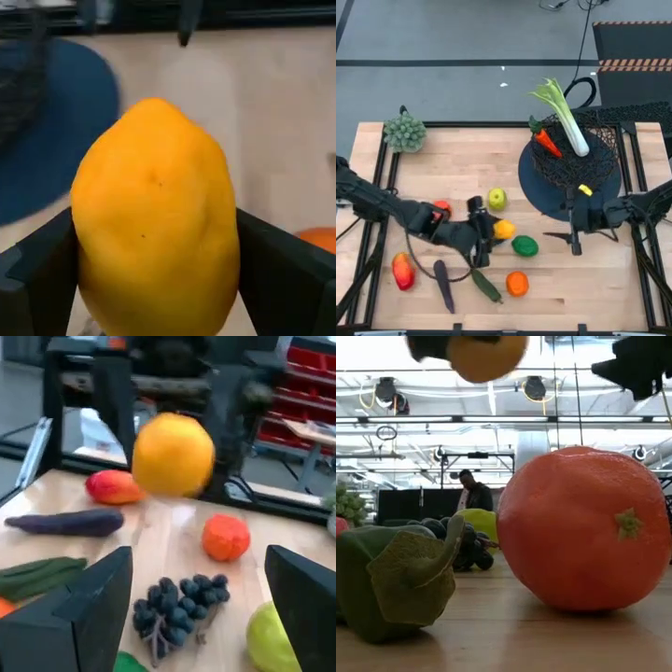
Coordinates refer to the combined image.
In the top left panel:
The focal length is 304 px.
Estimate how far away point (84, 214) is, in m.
0.086
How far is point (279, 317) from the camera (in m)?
0.073
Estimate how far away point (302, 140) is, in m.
0.344
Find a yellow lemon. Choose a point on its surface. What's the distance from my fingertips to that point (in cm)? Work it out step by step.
Where the fingertips would meet: at (152, 223), depth ≈ 11.0 cm
Yellow lemon: at (155, 224), depth ≈ 7.9 cm
Forward = object depth - fingertip depth = 7.9 - 11.0 = -3.1 cm
Right of the fingertips ≈ -0.2 cm
Down from the fingertips ≈ -0.5 cm
Total distance = sqrt(forward^2 + right^2 + down^2) = sqrt((-3.1)^2 + (-0.2)^2 + (-0.5)^2) = 3.1 cm
